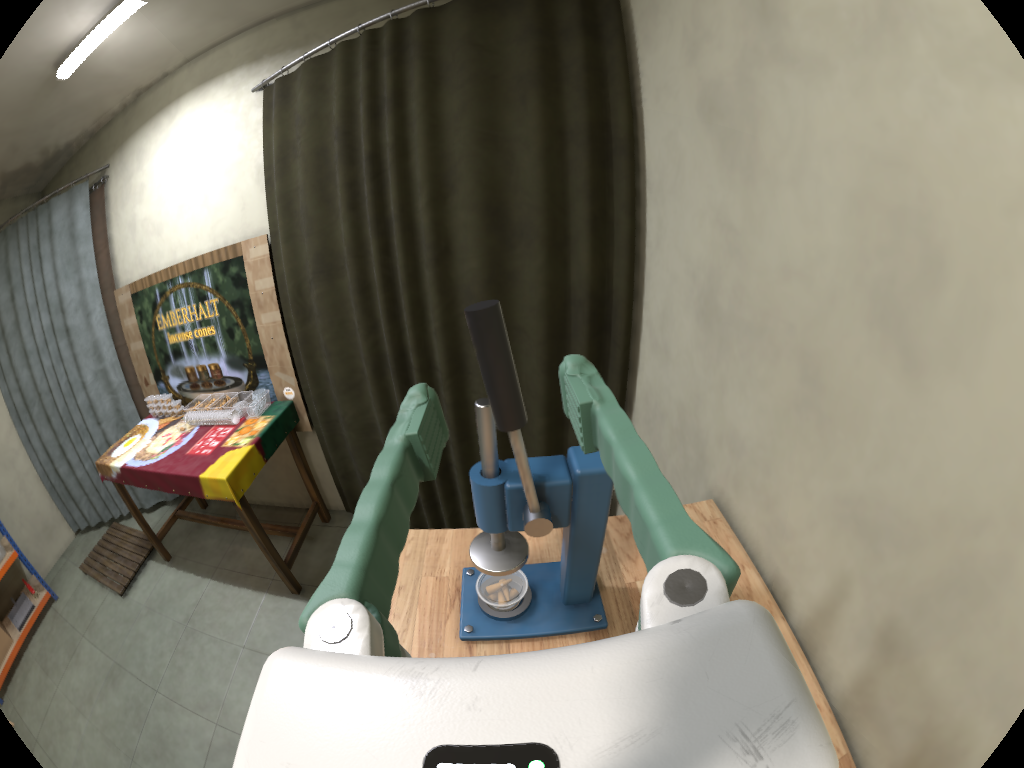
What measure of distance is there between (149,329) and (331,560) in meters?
1.57

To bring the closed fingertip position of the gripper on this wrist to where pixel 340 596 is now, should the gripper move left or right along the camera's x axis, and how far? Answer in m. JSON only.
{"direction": "left", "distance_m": 0.038}

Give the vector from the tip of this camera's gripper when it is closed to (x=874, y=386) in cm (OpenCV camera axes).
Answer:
(37.4, -0.6, 6.4)

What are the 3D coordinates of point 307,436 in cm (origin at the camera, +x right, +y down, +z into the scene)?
(-100.5, 25.8, 159.2)

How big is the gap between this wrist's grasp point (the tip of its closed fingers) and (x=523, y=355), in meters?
0.90

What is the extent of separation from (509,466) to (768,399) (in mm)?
382

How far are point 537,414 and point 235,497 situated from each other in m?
1.08

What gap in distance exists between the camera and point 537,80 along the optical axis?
0.69 metres

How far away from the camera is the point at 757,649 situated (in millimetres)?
36

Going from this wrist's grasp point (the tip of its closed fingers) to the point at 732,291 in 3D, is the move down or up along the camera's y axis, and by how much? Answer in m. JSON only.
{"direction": "up", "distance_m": 0.156}

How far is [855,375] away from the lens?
0.27 meters

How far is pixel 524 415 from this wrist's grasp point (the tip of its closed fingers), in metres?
0.09

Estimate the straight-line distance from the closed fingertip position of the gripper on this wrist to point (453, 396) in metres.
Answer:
1.02

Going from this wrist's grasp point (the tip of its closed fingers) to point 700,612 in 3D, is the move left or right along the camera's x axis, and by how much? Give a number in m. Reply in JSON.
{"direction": "right", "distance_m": 0.038}

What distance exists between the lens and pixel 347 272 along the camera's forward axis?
112.2 cm

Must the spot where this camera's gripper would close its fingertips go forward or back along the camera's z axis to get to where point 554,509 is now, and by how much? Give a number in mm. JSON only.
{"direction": "forward", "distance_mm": 154}

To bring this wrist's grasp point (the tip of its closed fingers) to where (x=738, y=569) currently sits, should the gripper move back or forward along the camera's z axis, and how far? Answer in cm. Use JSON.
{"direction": "back", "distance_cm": 11.4}

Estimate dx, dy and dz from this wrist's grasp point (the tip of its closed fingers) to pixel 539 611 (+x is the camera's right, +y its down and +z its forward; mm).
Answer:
(41, 287, 234)

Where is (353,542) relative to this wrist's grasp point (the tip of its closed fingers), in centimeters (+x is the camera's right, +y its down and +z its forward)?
(-4.0, 3.7, -8.5)

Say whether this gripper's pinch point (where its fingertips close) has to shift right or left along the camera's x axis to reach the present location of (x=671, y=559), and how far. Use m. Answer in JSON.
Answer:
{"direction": "right", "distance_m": 0.039}
